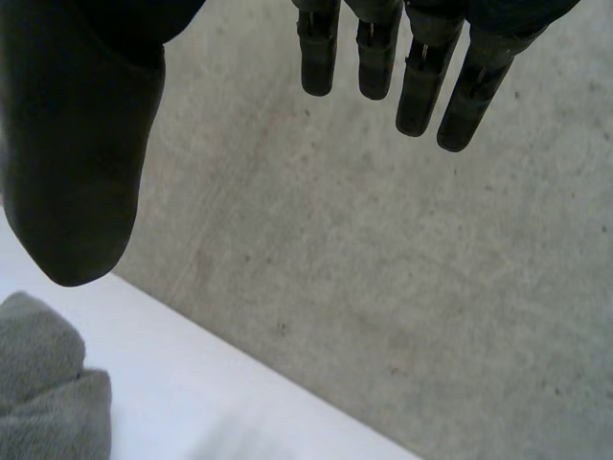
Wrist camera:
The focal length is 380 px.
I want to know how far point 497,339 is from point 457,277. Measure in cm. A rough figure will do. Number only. 12
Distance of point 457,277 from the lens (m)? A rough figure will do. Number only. 0.61
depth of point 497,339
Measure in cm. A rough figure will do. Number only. 60
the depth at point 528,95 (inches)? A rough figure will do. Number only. 23
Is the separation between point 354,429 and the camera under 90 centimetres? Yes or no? Yes.
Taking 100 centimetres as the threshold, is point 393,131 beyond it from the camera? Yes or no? No.
